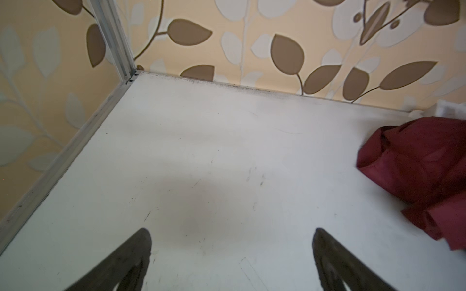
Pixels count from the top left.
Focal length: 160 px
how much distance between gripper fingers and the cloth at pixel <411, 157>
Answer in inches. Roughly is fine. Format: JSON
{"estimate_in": 15}
